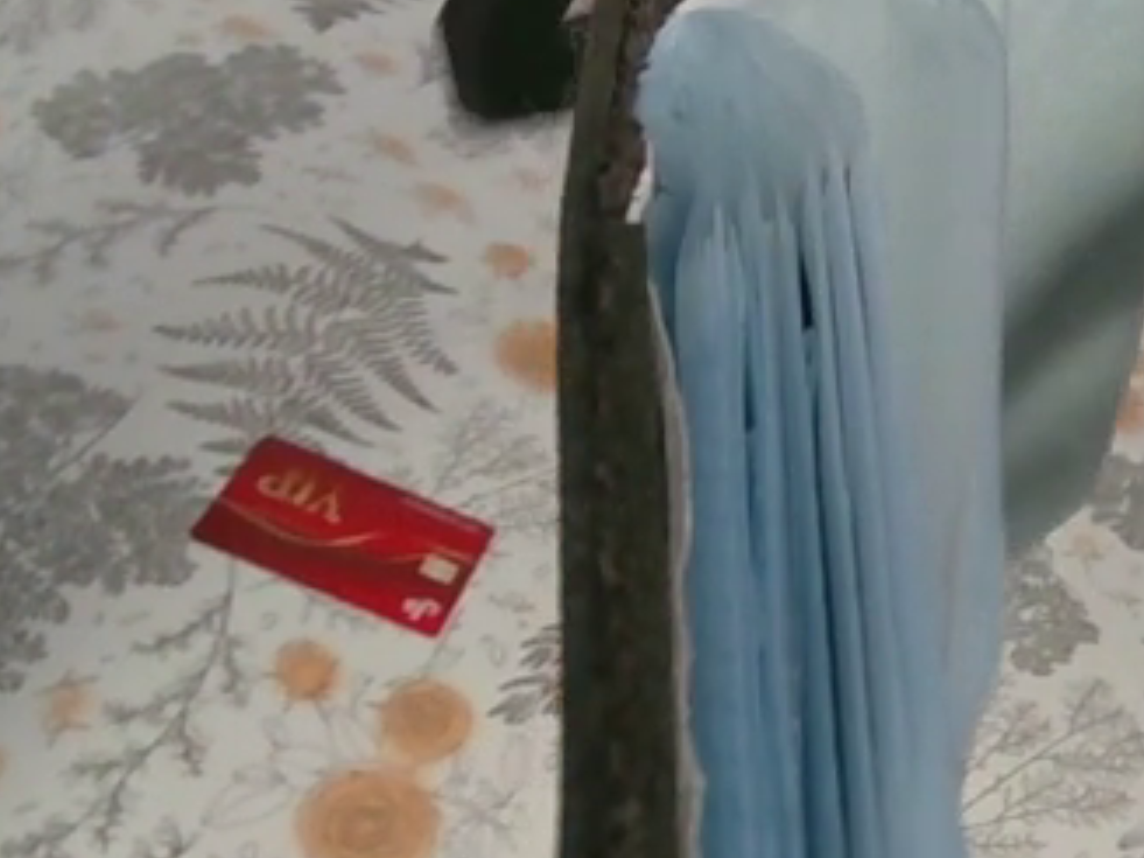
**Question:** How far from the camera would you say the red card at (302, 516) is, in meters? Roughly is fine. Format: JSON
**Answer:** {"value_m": 0.50}

